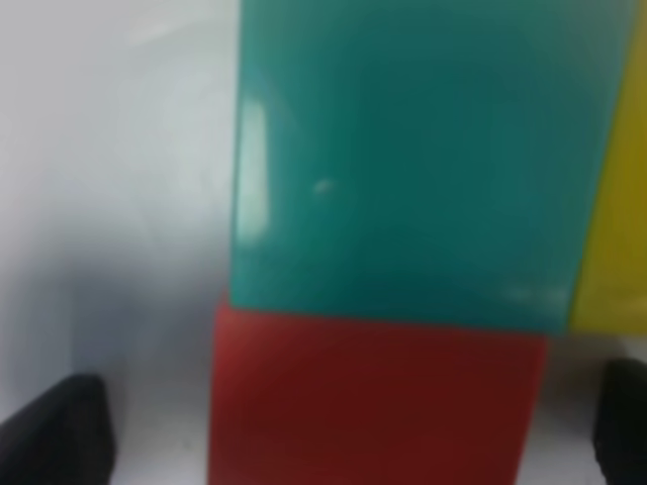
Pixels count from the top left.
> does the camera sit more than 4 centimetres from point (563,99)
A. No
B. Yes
B.
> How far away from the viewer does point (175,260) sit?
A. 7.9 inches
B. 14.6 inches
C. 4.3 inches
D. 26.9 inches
C.
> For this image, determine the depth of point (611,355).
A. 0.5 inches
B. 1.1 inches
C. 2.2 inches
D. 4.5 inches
D.
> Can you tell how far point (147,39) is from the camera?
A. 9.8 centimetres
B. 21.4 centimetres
A.
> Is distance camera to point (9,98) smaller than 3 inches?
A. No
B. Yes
A.
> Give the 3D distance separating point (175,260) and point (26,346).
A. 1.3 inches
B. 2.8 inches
A.
